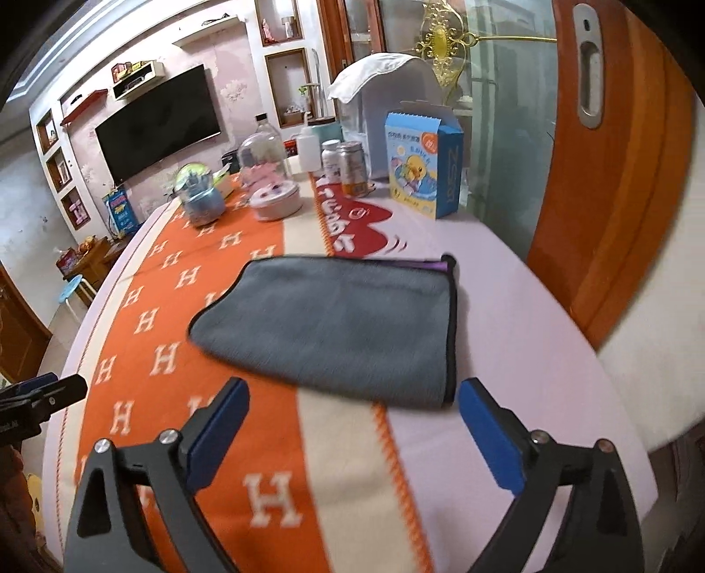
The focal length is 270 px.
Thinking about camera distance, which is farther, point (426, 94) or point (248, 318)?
point (426, 94)

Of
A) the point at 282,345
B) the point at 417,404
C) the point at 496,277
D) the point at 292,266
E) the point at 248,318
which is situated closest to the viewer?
the point at 417,404

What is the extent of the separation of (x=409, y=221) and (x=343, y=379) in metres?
0.314

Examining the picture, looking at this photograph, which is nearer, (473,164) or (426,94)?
(426,94)

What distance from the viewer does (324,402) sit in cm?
24.0

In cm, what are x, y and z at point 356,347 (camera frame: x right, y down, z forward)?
(0.3, 4.2, 25.9)

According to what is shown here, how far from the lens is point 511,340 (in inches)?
10.13

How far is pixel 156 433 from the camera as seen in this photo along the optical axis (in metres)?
0.221

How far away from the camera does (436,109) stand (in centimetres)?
32.9

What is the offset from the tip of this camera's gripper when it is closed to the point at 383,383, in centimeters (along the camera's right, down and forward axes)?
(2.5, 3.2, 9.4)

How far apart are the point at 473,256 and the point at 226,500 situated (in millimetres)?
423

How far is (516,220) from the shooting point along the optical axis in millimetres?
468

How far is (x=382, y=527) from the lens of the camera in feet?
0.509

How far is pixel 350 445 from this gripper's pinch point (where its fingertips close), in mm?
117

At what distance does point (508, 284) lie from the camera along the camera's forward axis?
0.314 meters

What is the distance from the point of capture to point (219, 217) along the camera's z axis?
56.8cm

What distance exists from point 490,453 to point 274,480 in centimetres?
19.1

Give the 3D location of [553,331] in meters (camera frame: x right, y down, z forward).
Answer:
(0.237, 0.033, 0.254)

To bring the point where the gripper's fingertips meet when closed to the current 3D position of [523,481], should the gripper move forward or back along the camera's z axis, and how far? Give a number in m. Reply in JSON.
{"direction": "back", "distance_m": 0.078}

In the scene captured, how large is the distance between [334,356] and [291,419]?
7.3 cm

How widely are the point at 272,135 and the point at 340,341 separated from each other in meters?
0.410

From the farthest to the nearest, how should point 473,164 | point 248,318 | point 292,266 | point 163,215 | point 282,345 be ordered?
1. point 163,215
2. point 473,164
3. point 292,266
4. point 248,318
5. point 282,345

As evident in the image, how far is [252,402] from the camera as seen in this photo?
0.246 metres

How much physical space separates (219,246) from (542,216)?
1.840 feet

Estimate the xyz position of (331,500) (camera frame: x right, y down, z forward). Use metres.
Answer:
(-0.018, 0.160, 0.176)

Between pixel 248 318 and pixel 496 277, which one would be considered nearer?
pixel 248 318

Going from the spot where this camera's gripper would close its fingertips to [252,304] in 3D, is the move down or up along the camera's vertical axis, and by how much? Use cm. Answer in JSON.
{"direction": "up", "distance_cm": 3.5}
